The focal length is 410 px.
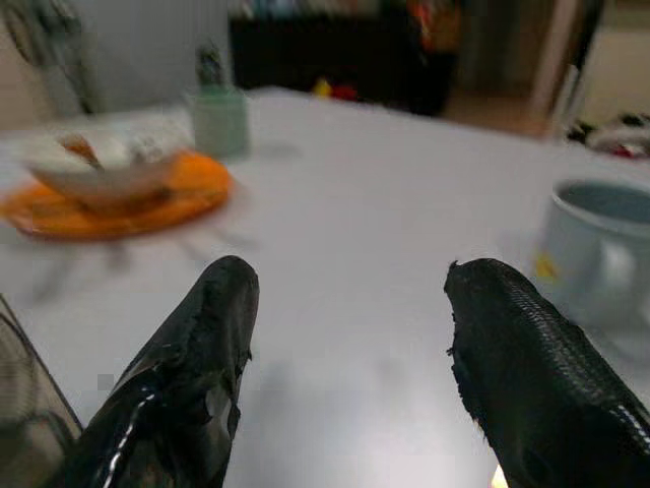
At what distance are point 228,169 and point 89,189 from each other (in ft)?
0.608

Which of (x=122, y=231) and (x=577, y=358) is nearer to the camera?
(x=577, y=358)

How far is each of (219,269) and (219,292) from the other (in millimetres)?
12

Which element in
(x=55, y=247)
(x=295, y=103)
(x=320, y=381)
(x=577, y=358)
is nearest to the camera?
(x=577, y=358)

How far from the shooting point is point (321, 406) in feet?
0.737

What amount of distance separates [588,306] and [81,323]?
327 millimetres

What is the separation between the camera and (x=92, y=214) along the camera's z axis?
1.308ft

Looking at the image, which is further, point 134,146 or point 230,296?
point 134,146

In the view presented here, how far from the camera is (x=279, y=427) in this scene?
21.3cm

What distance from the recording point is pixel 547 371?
0.062 metres

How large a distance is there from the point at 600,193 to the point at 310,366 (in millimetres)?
236

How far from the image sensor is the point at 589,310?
0.252m

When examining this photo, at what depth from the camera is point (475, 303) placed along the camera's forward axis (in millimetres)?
82

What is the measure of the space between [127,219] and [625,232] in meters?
0.387

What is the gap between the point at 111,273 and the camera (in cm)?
32.9

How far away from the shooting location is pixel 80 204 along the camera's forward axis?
41.2 centimetres

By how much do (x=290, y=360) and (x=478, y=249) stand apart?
0.657 feet

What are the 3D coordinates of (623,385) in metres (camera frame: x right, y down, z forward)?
(0.044, 0.021, 0.060)

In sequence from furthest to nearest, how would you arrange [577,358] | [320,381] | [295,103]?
[295,103]
[320,381]
[577,358]

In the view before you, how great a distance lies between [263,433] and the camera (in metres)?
0.210

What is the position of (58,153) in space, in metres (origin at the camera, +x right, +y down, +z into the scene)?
(-0.265, -0.088, 0.415)

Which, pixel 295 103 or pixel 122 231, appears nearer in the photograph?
pixel 122 231

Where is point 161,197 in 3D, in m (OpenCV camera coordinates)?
(-0.167, -0.045, 0.429)
